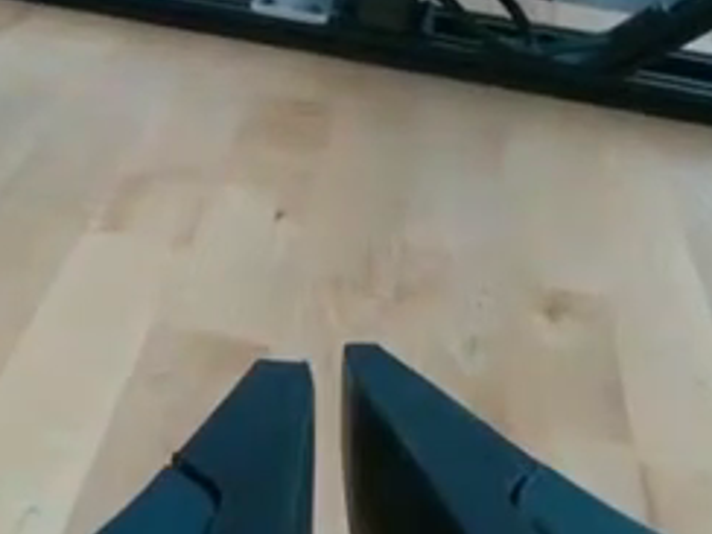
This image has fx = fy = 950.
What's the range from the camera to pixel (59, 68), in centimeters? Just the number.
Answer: 53.0
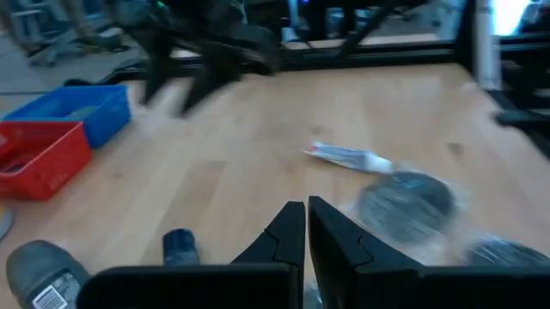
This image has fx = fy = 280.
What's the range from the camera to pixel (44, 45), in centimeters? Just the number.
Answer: 387.5
